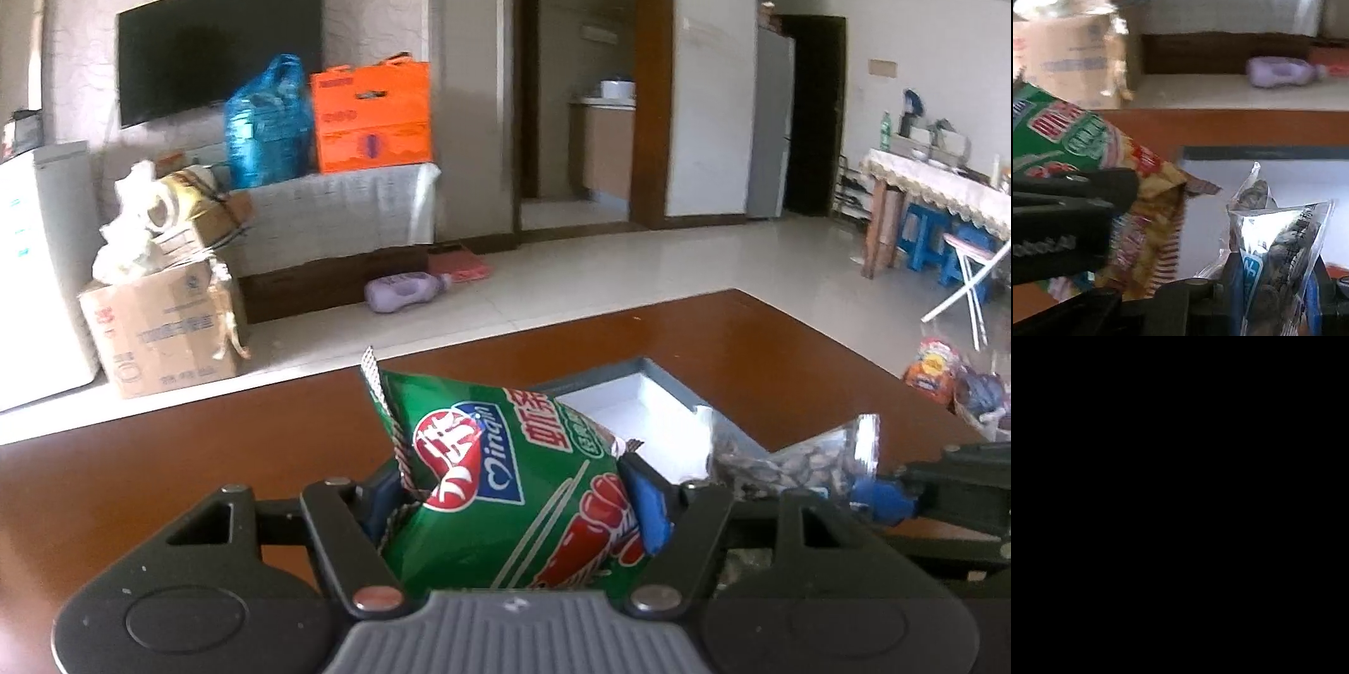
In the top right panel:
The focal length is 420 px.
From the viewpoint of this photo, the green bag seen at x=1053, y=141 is 0.17 m away.
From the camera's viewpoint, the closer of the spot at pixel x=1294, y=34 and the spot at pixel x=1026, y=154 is the spot at pixel x=1026, y=154.
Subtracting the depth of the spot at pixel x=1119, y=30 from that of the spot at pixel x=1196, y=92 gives 0.33 m.
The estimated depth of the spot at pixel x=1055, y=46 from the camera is 1.47 m.
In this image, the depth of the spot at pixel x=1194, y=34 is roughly 1.77 m.
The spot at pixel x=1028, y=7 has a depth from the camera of 1.49 m.
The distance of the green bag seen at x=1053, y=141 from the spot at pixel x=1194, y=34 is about 1.69 m.
